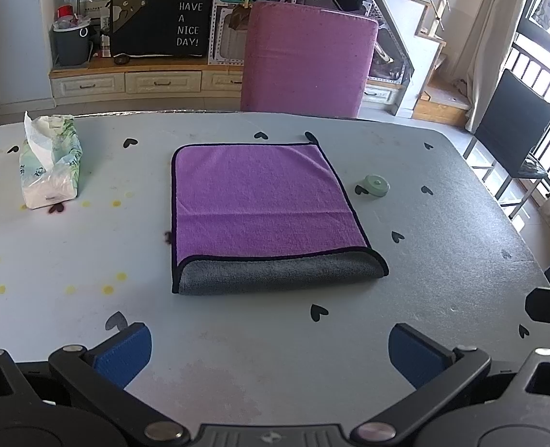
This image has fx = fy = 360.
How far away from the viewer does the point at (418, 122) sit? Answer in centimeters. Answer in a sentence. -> Measured from the camera, the point at (418, 122) is 266.7 cm away.
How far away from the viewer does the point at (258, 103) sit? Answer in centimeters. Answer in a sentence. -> Measured from the camera, the point at (258, 103) is 205.4 cm away.
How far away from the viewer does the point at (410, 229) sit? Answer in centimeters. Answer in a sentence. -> Measured from the camera, the point at (410, 229) is 61.1 cm away.
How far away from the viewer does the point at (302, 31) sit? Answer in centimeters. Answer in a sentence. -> Measured from the camera, the point at (302, 31) is 181.7 cm away.
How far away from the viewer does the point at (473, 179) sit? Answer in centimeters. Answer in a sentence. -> Measured from the camera, the point at (473, 179) is 78.2 cm away.
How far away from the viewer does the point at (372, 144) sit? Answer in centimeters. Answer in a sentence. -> Measured from the camera, the point at (372, 144) is 78.0 cm away.
